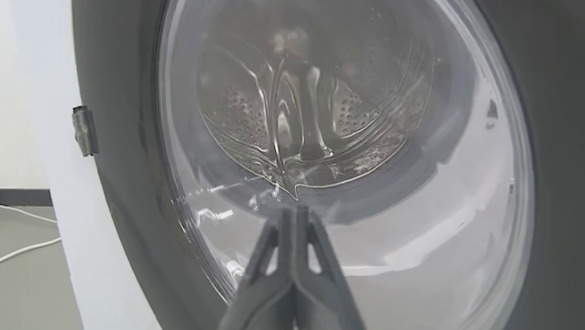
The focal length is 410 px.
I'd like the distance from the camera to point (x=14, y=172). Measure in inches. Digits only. 42.4
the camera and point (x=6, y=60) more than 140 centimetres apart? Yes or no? No
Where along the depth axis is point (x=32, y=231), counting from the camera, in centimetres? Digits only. 102.4
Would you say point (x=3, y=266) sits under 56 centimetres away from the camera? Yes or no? No
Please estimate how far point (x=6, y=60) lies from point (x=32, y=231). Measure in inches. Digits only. 16.1
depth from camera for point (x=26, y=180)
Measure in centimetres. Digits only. 109.1
